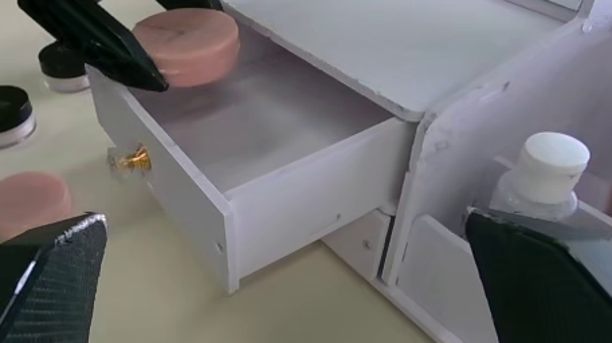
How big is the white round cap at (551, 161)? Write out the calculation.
Actual span ≈ 2.9 cm
Opposite edges: (532, 201), (565, 135)
Apparent span = √((565 - 532)² + (201 - 135)²) = 74 px
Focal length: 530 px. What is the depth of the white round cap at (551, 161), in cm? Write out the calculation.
Depth = focal length · actual span / apparent span = 530 · 2.9 / 74 = 20.8 cm
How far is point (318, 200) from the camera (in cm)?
22.5
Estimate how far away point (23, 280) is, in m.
0.07
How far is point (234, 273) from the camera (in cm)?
21.6
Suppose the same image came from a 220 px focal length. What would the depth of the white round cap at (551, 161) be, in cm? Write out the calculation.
Depth = focal length · actual span / apparent span = 220 · 2.9 / 74 = 8.6 cm
